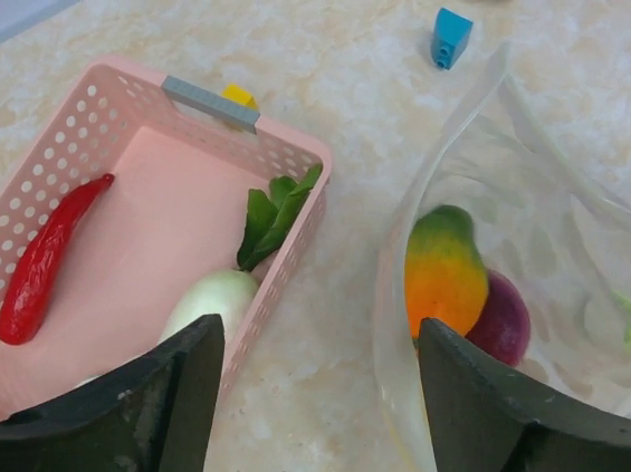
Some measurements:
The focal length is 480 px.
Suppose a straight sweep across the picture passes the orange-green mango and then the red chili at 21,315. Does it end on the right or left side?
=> left
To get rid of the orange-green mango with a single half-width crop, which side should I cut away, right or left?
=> right
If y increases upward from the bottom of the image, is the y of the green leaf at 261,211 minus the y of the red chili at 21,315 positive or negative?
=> positive
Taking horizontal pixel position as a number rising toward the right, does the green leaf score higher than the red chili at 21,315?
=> yes
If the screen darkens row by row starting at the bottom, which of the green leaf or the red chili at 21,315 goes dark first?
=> the red chili
